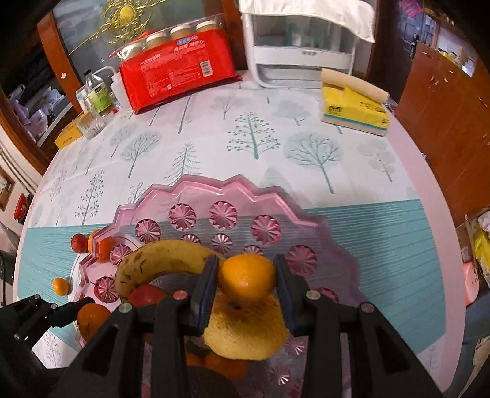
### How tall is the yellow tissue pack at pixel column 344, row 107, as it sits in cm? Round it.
6 centimeters.

